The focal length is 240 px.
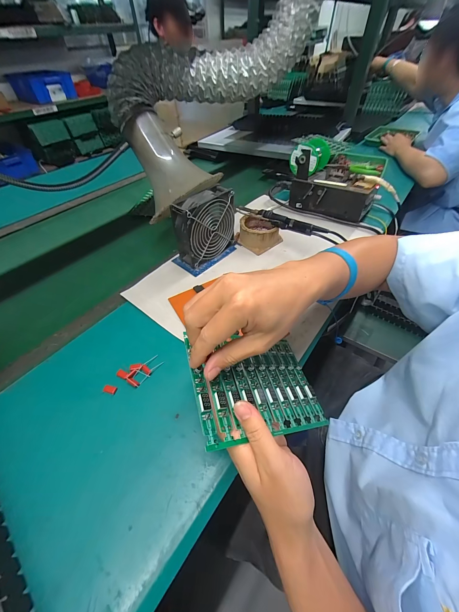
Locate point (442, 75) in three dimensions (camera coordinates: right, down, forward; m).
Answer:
(0.664, -0.718, 0.760)

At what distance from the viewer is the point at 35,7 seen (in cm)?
141.0

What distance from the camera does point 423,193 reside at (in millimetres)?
854

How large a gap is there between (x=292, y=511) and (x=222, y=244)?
1.408ft

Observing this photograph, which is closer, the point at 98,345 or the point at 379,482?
the point at 379,482

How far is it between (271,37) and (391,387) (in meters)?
0.642

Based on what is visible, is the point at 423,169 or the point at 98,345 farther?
the point at 423,169

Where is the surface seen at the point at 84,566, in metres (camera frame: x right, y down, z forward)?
(-0.129, 0.232, 0.217)

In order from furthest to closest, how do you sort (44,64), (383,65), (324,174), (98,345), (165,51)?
(44,64) > (383,65) > (324,174) > (165,51) > (98,345)

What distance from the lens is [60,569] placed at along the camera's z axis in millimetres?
217

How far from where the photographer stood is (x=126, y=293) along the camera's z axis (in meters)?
0.431

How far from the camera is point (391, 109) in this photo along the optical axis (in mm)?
1146

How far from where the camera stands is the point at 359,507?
0.290 metres

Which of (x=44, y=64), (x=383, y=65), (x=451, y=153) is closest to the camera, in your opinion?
(x=451, y=153)

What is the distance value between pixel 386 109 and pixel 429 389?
142.8cm

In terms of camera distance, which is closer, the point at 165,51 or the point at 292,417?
the point at 292,417

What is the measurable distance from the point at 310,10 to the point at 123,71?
339 mm

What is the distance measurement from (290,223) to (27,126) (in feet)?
6.972

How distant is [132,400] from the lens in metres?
0.314

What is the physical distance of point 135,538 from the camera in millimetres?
228

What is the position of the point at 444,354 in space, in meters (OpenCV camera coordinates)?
(0.253, 0.057, 0.287)

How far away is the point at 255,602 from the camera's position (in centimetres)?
66.1

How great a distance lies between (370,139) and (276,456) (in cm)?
121.5
